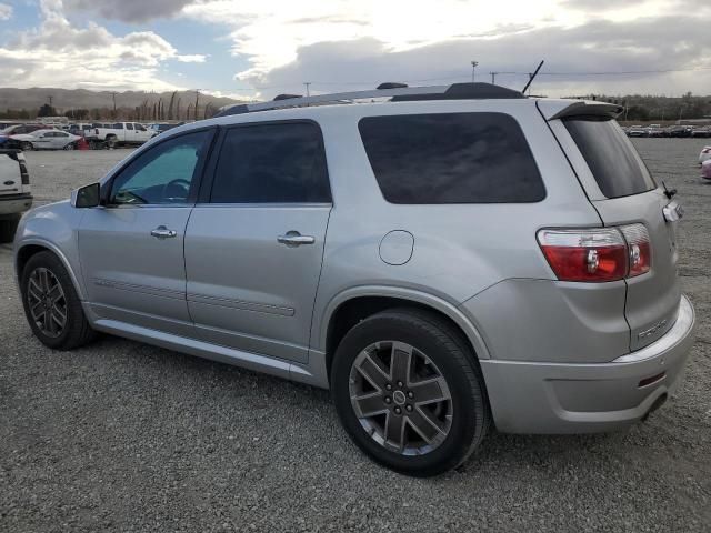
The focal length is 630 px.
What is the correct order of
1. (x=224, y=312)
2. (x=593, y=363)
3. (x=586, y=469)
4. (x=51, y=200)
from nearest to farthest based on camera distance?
(x=593, y=363) < (x=586, y=469) < (x=224, y=312) < (x=51, y=200)

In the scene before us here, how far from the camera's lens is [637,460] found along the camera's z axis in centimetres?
320

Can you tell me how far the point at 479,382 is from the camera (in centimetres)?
286

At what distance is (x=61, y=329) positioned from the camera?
4805mm

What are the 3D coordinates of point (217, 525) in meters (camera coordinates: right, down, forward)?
(-0.60, 1.13, 2.74)

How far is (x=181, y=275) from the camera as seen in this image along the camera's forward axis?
3893mm

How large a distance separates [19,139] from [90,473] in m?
41.2

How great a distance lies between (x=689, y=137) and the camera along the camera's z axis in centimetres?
6656

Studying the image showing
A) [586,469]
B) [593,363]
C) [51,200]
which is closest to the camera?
[593,363]

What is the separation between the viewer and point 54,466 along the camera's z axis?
126 inches

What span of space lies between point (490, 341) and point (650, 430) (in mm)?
1421

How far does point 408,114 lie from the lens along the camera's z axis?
3143 millimetres

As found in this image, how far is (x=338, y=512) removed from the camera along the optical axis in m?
2.82

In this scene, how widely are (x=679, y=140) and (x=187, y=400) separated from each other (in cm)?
6314

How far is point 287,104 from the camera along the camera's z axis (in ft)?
12.4

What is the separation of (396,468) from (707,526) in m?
1.37

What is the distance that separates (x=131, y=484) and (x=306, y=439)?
928 millimetres

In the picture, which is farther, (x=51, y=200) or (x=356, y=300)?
(x=51, y=200)

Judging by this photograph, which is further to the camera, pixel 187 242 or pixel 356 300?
pixel 187 242

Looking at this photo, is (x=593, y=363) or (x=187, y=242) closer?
(x=593, y=363)

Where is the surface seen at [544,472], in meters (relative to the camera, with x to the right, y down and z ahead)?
(0.94, 1.03, 3.13)

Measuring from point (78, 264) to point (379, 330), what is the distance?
8.69 feet

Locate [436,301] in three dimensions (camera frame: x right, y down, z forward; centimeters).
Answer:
(36, 16, 285)
